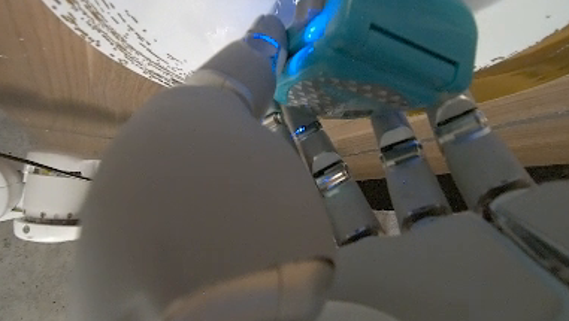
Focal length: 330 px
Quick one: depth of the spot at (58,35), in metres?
0.206 m, roughly.
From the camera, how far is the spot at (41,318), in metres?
The spot at (41,318) sits about 0.659 m away.
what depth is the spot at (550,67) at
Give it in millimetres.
Depth: 174 mm.
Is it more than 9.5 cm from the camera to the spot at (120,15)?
yep
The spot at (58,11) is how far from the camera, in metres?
0.149 m.
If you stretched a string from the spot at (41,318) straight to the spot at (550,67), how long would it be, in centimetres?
approx 86.0 cm
